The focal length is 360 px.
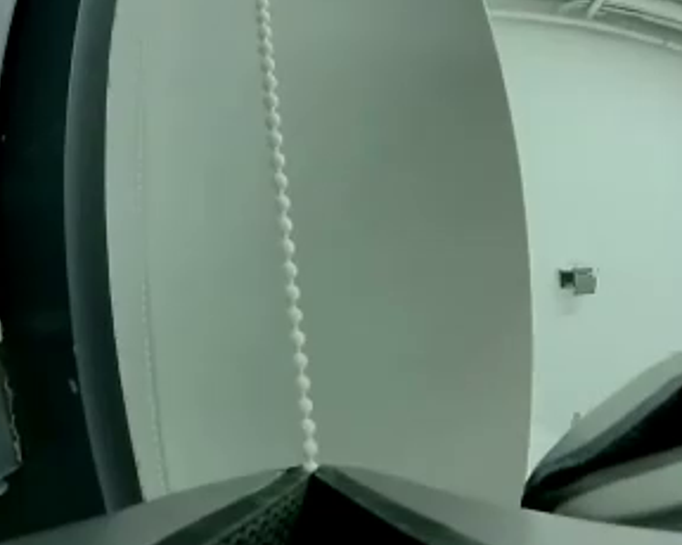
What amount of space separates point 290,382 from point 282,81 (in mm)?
169

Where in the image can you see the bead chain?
(278, 138)

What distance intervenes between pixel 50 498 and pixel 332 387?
182 mm

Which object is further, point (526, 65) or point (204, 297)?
point (526, 65)

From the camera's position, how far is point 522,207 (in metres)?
0.181

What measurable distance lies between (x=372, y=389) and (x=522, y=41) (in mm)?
2658

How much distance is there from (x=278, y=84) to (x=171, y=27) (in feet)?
0.301

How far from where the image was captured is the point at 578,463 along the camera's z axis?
0.077m

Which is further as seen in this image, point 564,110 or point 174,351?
point 564,110

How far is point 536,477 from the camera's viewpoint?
86mm

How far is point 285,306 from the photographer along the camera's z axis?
186 mm

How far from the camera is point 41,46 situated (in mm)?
156

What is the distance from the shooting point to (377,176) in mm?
186

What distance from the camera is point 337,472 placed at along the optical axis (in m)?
0.096

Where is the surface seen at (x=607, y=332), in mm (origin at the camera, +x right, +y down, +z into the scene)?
(1562, 331, 1830)

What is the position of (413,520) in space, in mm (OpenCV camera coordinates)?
(17, 56, 70)

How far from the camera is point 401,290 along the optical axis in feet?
0.603
